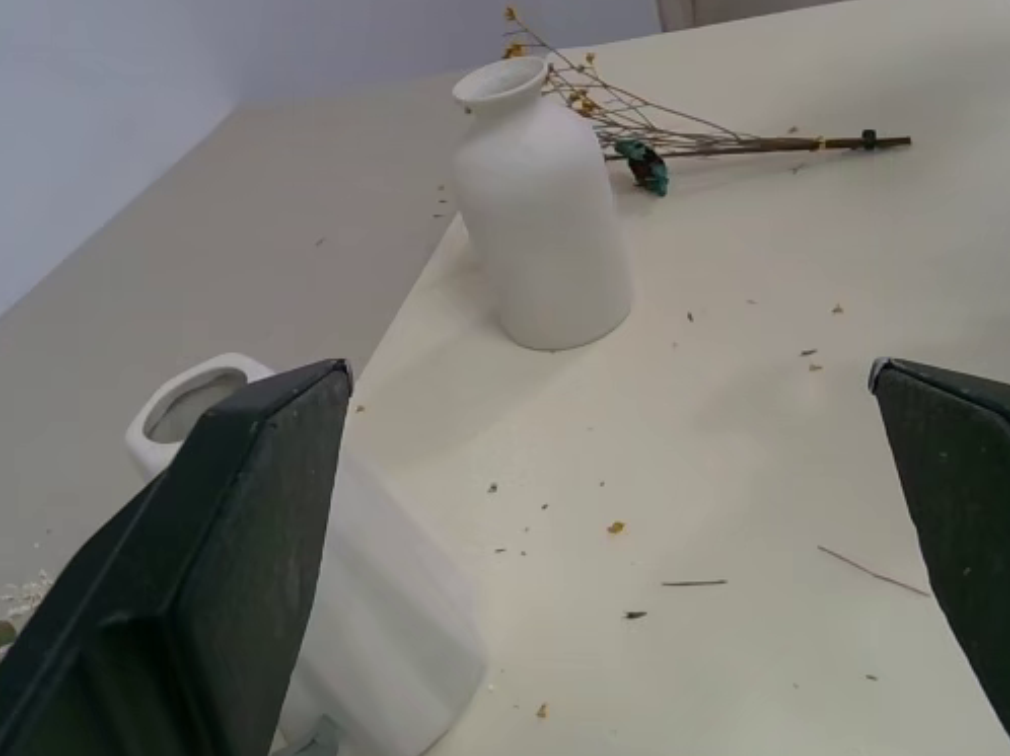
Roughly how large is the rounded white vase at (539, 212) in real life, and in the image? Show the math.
Actual size ≈ 14.8 cm
Endpoints: (498, 64), (576, 345)
Size in pixels = √((576 - 498)² + (345 - 64)²) = 292 px
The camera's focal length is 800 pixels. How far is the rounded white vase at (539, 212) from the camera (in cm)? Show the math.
Depth = focal length · actual size / size in pixels = 800 · 14.8 / 292 = 40.5 cm
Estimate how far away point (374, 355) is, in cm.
47.5
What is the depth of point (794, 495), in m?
0.316
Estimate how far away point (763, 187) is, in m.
0.499
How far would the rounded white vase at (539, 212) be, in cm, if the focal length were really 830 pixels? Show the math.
Depth = focal length · actual size / size in pixels = 830 · 14.8 / 292 = 42.1 cm
